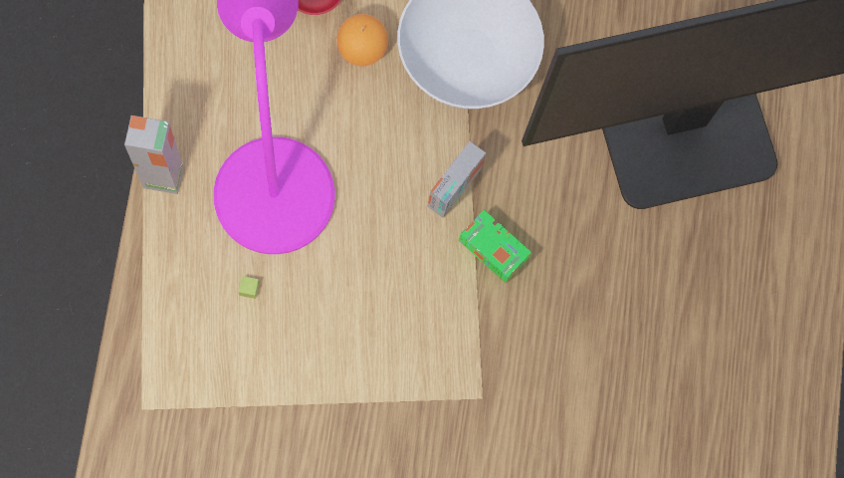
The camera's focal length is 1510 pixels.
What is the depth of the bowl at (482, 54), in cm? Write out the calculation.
Real size ≈ 18.9 cm
Opposite edges: (400, 54), (541, 54)
Size in pixels = 541 − 400 = 141 px
Distance = focal length × real size ÷ size in pixels = 1510 × 18.9 ÷ 141 = 202.4 cm
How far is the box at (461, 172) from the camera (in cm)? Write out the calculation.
Real size ≈ 10.1 cm
Opposite edges: (433, 209), (479, 149)
Size in pixels = √((479 − 433)² + (209 − 149)²) = 76 px
Distance = focal length × real size ÷ size in pixels = 1510 × 10.1 ÷ 76 = 200.7 cm
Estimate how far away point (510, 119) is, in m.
2.045
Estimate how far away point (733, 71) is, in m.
1.796
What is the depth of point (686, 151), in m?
2.037
